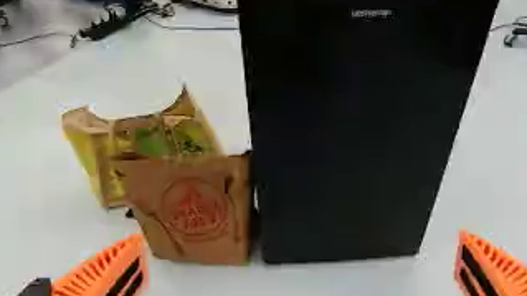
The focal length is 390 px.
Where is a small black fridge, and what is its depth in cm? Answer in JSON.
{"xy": [367, 20], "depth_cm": 67.3}
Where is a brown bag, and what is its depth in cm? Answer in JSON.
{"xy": [190, 205], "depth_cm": 105.0}
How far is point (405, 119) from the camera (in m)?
0.81
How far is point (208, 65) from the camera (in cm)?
202.0
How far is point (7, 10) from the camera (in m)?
2.64
